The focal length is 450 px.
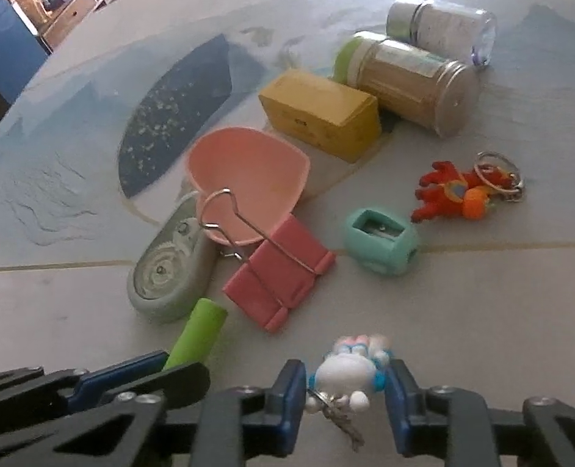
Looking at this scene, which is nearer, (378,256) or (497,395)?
(497,395)

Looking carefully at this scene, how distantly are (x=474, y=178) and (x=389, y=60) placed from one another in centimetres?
8.2

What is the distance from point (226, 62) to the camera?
1.230 feet

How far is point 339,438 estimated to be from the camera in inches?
7.16

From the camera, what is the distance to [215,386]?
0.709 ft

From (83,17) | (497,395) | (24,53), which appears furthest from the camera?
(83,17)

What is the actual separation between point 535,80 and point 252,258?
0.209m

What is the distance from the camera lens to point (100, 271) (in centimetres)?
29.1

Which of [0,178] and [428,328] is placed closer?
[428,328]

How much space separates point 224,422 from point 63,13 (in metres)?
2.977

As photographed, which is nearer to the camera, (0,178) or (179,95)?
(179,95)

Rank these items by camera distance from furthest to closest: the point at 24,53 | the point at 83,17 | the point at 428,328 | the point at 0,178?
1. the point at 83,17
2. the point at 24,53
3. the point at 0,178
4. the point at 428,328

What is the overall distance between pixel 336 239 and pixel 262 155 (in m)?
0.064

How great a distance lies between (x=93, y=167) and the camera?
0.363 m

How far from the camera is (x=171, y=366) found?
20.5 cm

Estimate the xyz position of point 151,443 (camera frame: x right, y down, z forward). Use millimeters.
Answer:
(-27, 39, 77)

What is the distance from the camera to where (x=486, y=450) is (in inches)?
2.53

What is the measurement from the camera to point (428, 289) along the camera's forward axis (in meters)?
0.204

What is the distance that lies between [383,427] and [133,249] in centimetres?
19.3

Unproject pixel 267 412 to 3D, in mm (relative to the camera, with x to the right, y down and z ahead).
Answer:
(-5, 39, 96)

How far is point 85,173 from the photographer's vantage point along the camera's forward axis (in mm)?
364

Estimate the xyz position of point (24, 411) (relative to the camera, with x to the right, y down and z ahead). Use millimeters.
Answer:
(-115, 72, 160)
